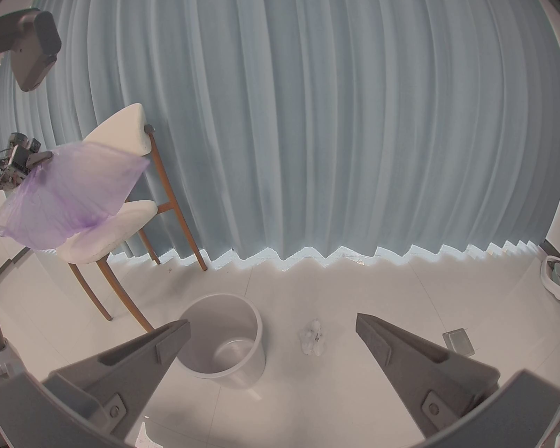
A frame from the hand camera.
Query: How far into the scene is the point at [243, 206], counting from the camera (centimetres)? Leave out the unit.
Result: 79.2
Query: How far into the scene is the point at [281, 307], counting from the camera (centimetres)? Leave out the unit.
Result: 63.6
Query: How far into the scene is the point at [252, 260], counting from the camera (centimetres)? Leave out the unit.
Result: 88.3
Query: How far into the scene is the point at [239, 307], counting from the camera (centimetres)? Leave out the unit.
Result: 45.9
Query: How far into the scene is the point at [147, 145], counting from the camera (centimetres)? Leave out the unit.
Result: 49.3
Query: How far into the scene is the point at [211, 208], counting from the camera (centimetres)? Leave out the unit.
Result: 82.2
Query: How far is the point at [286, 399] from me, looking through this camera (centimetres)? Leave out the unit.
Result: 35.9
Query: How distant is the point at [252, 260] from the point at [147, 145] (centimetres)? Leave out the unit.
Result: 67.1
